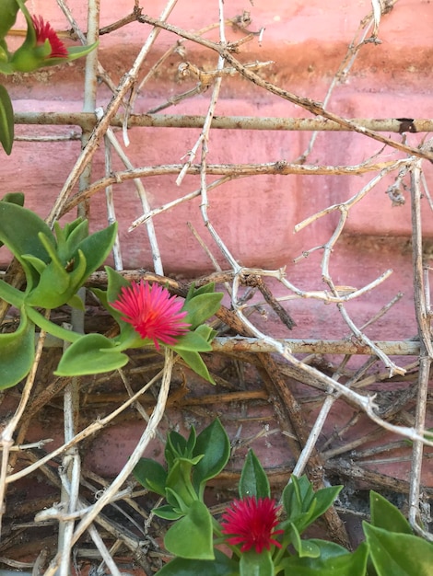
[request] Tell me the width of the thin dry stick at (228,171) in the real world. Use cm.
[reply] 0.3 cm.
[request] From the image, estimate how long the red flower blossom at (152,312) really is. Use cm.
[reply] 1.6 cm.
